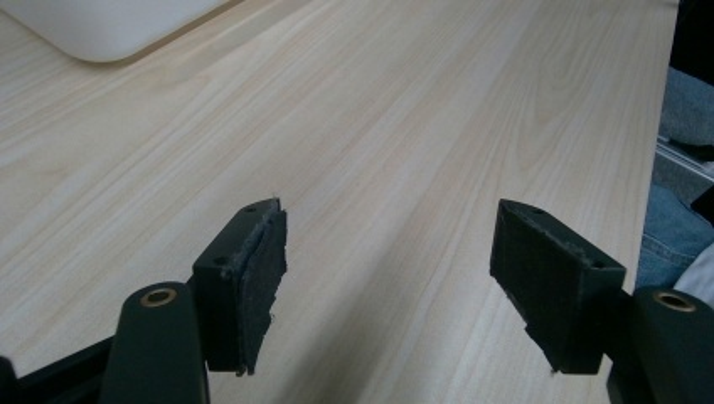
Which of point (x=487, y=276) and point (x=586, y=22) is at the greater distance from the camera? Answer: Point (x=586, y=22)
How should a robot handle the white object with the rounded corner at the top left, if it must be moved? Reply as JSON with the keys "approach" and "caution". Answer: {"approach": "move over to it and slide it gently or grip it by an edge", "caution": "only part of it is in view, so look at the whole object first"}
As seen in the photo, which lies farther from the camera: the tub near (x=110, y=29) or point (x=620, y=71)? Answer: Point (x=620, y=71)
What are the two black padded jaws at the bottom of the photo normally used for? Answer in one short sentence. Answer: They are used to grip and hold objects.
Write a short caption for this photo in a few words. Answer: Open gripper above a wooden table
